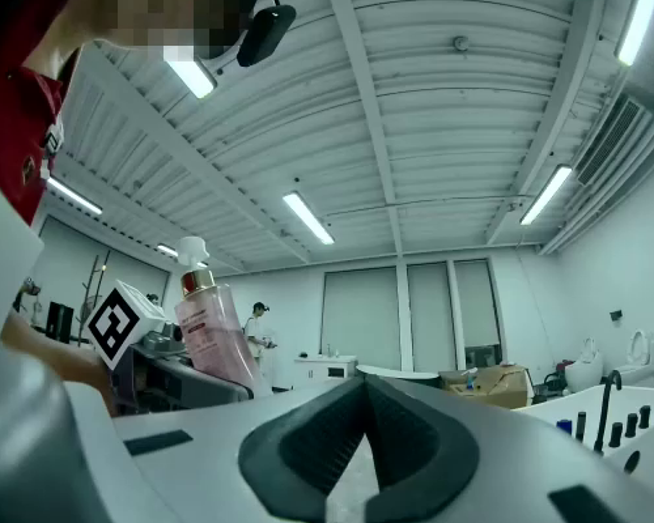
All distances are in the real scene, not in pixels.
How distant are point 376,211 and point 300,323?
9.184 feet

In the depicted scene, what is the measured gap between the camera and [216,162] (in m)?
2.282

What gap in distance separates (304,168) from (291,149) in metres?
0.284

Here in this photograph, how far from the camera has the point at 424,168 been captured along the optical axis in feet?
6.871

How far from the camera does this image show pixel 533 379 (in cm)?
190.6

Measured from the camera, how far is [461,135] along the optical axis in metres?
1.589

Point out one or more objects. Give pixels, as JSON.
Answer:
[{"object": "bottle", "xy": [213, 332]}]

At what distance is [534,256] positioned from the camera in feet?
8.774

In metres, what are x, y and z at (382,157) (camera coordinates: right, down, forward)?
(0.540, -1.090, 1.883)

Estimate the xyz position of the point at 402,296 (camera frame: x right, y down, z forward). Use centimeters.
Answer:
(143.0, 66.0, 354.7)

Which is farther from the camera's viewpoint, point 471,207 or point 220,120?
point 471,207

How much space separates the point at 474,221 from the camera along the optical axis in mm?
2819

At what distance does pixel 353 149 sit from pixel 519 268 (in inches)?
148.35

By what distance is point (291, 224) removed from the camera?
3.468 m

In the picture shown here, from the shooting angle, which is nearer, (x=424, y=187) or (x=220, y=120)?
(x=220, y=120)

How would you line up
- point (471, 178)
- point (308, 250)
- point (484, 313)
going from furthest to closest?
point (308, 250) → point (484, 313) → point (471, 178)

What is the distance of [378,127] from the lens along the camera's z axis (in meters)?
1.594

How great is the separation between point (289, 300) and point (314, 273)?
0.832m
